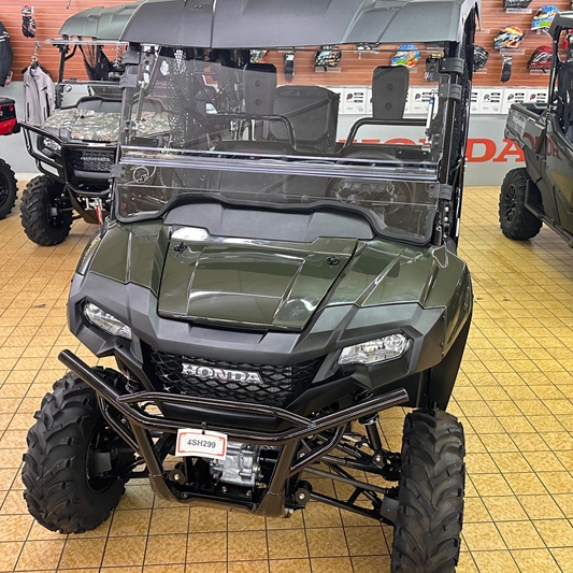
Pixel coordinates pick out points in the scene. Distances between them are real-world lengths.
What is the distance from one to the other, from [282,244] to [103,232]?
0.69 meters

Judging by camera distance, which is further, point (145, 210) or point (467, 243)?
point (467, 243)

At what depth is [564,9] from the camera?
7.63 m

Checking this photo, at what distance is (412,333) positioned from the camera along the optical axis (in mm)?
1874

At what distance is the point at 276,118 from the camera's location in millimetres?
2744

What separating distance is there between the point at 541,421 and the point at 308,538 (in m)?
1.48

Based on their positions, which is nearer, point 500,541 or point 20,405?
point 500,541

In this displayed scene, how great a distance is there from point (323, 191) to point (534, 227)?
13.6ft

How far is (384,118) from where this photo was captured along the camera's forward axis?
9.40 feet

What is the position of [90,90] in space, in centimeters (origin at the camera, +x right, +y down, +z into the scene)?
(-183, -183, 605)

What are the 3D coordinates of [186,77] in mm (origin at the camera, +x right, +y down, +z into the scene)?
(-413, -862, 2677)

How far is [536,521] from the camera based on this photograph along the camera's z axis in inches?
103

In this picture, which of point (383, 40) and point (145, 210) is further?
point (145, 210)

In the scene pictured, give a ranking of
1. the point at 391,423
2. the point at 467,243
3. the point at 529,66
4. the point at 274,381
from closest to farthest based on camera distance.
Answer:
the point at 274,381, the point at 391,423, the point at 467,243, the point at 529,66

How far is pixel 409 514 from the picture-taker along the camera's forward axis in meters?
2.06

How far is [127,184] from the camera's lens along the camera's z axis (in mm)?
2579

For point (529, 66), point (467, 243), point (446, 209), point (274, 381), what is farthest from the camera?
point (529, 66)

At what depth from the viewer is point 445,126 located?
8.00 ft

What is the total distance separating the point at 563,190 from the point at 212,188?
3.40 meters

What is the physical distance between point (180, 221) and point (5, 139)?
6.24 m

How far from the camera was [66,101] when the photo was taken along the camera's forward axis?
20.5 feet

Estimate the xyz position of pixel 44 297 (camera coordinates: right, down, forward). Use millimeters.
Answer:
(-1764, 79, 4684)

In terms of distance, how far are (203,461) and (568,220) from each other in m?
3.88
